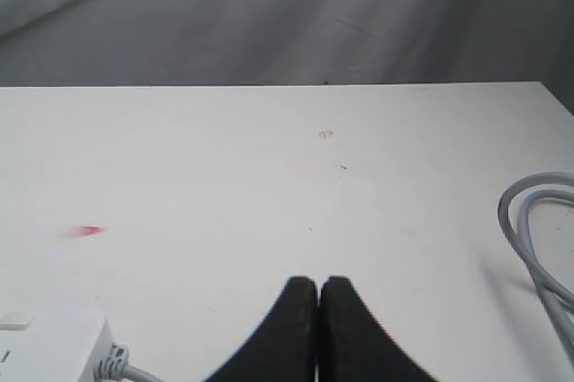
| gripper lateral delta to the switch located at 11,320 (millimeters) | 170 to the left |
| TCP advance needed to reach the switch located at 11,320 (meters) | 0.171 |
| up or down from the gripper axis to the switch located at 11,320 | down |
